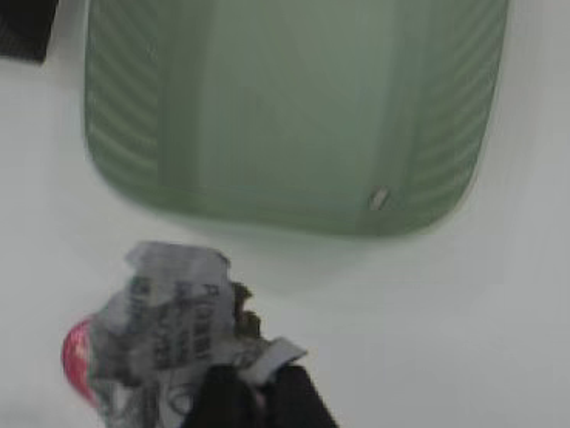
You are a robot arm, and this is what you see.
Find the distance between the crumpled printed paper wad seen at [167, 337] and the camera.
11.6 centimeters
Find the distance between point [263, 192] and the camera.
36.6 centimeters
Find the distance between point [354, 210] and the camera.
36.5 centimeters
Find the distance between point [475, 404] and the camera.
34.8 centimeters
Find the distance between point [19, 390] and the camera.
35.1 centimeters
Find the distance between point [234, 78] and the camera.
37.4 centimeters
